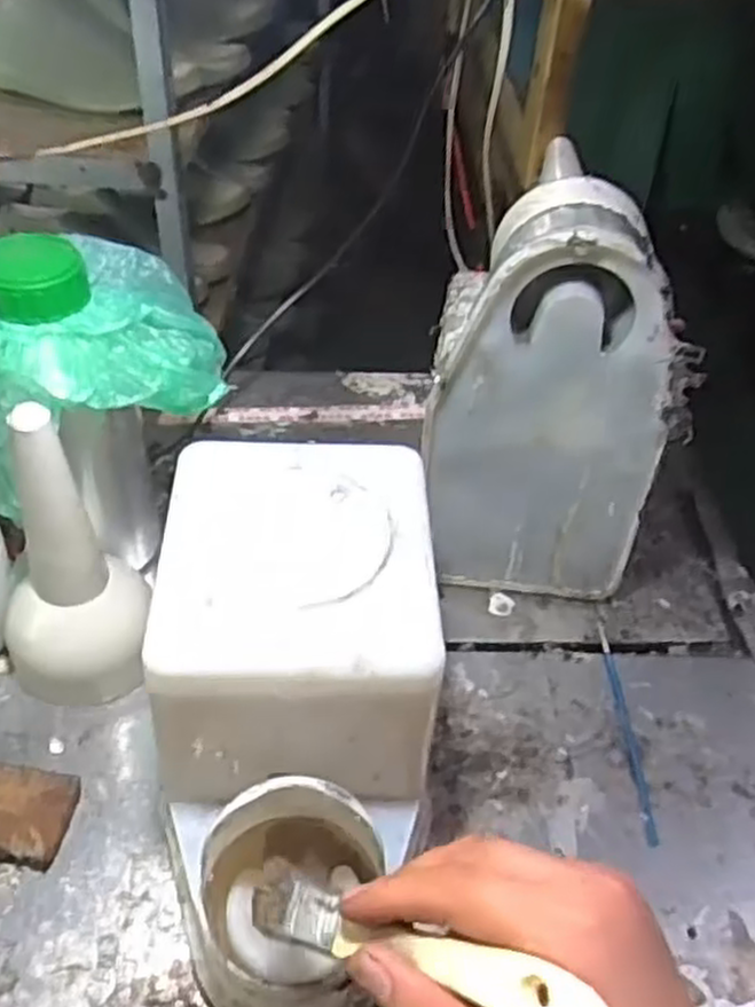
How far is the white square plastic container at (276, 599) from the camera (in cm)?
44.1
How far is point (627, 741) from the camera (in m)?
0.53
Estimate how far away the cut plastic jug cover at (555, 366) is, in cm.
54.3
